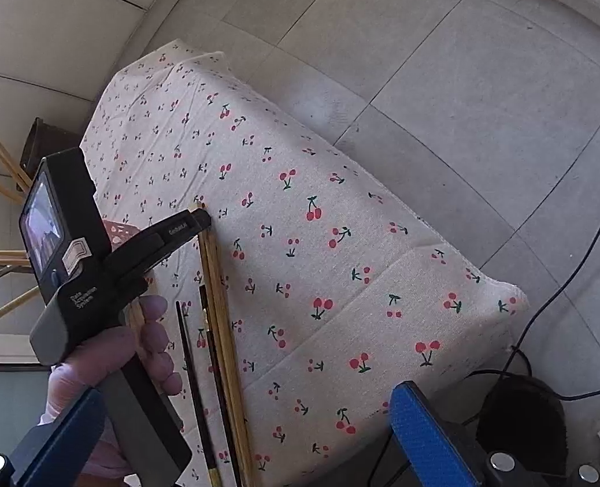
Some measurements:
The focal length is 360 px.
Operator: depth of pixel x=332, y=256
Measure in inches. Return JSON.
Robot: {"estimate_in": 9.1}
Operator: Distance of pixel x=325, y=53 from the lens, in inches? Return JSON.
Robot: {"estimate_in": 23.9}
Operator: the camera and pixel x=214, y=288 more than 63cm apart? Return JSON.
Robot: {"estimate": false}
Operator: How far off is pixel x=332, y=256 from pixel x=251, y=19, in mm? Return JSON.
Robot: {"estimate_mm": 790}
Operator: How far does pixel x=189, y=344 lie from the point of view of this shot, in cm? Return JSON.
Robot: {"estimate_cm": 30.3}
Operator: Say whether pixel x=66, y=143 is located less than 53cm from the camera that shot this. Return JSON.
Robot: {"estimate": false}
